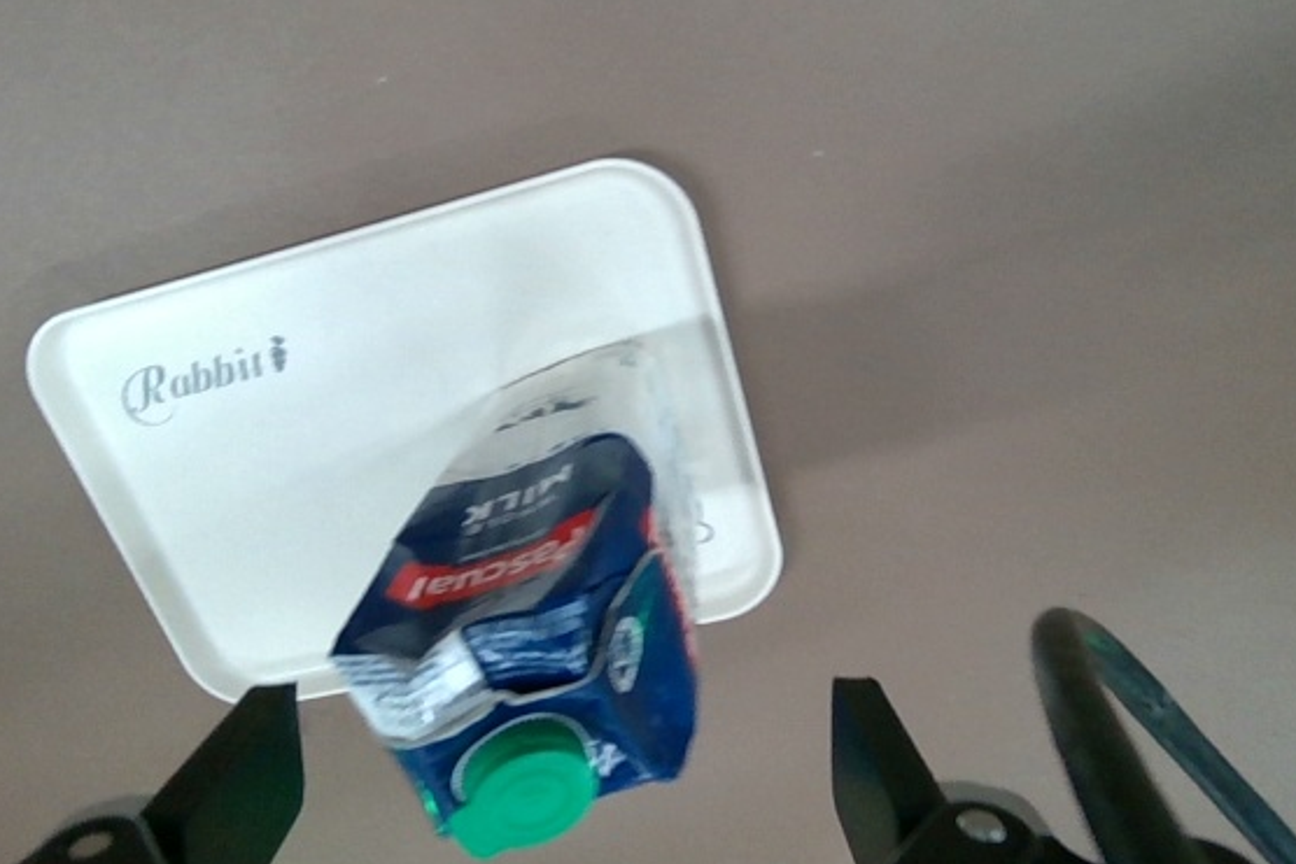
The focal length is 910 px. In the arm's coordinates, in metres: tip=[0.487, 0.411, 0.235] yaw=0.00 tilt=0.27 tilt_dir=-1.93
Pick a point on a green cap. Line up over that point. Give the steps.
Green cap: at (530, 788)
Where the gripper would land: (646, 311)
Error right in the image ~ -0.013 m
Error up in the image ~ -0.047 m
Image right, in the arm's axes = (cos(yaw), sin(yaw)) = (cos(0.00), sin(0.00)) = (1.000, 0.000)
Image up, in the arm's axes = (-sin(yaw), cos(yaw)) = (0.000, 1.000)
Move = error right * image right + error up * image up = -0.013 * (1.000, 0.000) + (-0.047) * (0.000, 1.000) = (-0.013, -0.047) m
New position = tip + move = (0.487, 0.411) + (-0.013, -0.047) = (0.474, 0.364) m
Length of the move = sqrt((-0.013)**2 + (-0.047)**2) = 0.049 m
Lined up before the move (within 0.02 m)? 0.049 >= 0.02, so no
